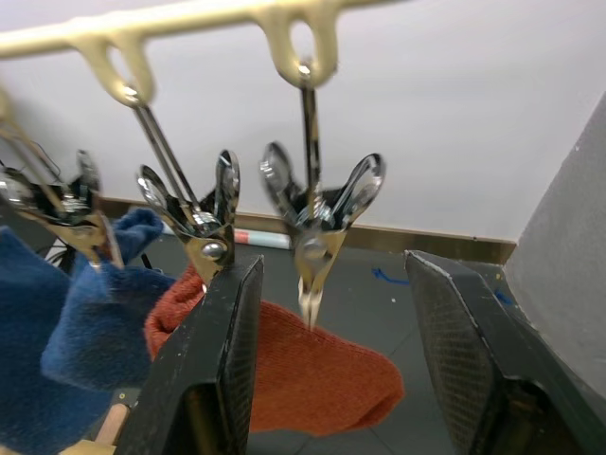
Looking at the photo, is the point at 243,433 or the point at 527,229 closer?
the point at 243,433

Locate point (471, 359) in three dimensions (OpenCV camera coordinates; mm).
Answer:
(31, 24, 67)

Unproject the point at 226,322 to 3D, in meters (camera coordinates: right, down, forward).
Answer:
(-0.014, 0.018, 0.068)

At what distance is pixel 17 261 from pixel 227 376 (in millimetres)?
235

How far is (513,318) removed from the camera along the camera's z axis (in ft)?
0.227

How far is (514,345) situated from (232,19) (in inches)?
3.84

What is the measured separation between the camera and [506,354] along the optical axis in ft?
0.202

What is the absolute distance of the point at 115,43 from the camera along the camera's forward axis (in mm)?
98

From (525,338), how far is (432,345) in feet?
0.085

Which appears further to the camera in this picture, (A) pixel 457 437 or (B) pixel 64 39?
(B) pixel 64 39

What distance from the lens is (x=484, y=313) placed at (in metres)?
0.070

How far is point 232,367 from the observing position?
0.065m

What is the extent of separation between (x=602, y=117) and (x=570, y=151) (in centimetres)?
11.8

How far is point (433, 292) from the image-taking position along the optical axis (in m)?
0.086

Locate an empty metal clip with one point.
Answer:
[317, 213]

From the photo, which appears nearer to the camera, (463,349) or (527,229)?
(463,349)

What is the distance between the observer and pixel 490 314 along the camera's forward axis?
69 mm

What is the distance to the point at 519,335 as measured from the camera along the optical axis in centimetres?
6.5
